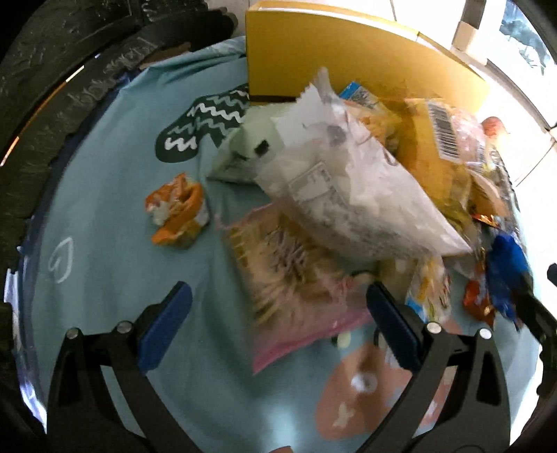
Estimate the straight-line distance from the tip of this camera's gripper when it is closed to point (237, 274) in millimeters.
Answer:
29

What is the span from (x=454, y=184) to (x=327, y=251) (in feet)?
0.332

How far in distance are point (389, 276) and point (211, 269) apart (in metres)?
0.123

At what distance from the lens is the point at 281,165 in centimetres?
8.6

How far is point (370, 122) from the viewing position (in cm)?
13.8

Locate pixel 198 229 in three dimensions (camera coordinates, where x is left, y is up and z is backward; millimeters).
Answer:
(58, -5, -149)

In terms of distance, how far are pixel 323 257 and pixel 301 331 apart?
42mm

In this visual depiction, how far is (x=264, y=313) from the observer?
10.8cm

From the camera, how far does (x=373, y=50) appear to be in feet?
0.476

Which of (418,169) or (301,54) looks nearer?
(418,169)

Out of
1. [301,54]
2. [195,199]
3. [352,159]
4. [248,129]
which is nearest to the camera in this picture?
[352,159]

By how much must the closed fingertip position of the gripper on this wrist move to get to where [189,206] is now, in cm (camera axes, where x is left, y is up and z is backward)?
(6.0, 4.6, -0.7)

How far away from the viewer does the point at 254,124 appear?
0.330 feet

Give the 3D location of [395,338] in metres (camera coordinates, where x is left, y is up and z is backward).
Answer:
(-0.050, -0.049, -0.071)

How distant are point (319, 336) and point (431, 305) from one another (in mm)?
78

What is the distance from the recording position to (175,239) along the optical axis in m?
0.139

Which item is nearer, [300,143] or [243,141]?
[300,143]

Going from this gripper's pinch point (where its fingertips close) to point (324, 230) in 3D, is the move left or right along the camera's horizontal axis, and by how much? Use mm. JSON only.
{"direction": "right", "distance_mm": 21}

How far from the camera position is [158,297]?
0.131m

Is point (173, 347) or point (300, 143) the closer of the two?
point (300, 143)

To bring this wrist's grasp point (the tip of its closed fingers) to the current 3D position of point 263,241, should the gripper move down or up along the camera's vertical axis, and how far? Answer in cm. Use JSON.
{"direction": "up", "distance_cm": 2.4}

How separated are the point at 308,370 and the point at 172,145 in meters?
0.237

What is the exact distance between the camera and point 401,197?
0.072 metres

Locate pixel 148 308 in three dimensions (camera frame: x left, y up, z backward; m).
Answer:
(0.056, -0.038, -0.075)

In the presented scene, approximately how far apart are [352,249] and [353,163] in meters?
0.051

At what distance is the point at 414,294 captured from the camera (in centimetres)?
10.2

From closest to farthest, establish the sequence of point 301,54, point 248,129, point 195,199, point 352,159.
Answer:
point 352,159 < point 248,129 < point 195,199 < point 301,54
